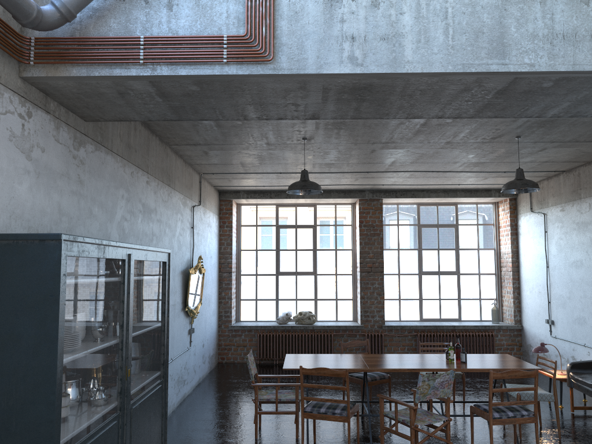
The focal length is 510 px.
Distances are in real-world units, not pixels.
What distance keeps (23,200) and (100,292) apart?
2.81 ft

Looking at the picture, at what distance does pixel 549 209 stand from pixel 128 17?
9.10 m

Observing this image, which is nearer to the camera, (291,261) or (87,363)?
(87,363)

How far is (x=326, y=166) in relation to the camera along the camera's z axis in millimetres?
9080

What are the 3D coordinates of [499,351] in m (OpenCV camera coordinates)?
(4.55, 2.90, 11.46)

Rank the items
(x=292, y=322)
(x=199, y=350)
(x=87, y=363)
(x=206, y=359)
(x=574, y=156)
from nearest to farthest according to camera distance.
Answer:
(x=87, y=363)
(x=574, y=156)
(x=199, y=350)
(x=206, y=359)
(x=292, y=322)

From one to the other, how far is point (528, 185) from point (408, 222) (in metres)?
5.80

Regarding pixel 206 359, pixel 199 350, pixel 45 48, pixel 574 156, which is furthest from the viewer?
pixel 206 359

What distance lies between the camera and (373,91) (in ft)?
12.7

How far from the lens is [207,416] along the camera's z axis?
7.32 meters

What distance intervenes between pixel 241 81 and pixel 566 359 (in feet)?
28.6

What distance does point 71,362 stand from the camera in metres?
3.10

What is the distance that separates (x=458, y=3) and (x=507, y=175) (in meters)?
7.12

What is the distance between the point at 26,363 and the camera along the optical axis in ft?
9.33

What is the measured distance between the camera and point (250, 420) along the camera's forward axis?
711 cm

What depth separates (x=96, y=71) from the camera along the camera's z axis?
354 centimetres

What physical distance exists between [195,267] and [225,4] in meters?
5.73

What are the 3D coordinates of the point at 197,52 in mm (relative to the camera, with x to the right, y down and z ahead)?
(-681, -1173, 3544)

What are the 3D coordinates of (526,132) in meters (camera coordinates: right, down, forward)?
(3.08, -1.19, 6.85)

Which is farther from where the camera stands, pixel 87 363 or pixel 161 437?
pixel 161 437

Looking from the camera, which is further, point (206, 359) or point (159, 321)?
point (206, 359)

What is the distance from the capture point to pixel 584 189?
8881 millimetres

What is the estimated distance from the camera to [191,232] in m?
8.93
